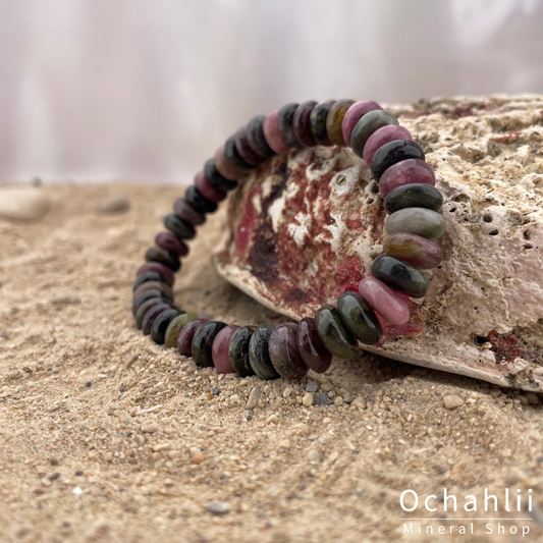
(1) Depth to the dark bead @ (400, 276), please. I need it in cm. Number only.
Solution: 11.8
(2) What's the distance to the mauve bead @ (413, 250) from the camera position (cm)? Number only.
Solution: 11.8
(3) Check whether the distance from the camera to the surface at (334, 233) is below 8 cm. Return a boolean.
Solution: false
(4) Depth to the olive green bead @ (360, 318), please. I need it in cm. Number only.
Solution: 11.9
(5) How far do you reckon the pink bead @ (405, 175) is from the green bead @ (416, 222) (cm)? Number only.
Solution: 0.9
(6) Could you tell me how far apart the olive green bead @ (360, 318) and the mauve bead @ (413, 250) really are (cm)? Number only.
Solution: 1.4
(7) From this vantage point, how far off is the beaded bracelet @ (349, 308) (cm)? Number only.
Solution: 11.9
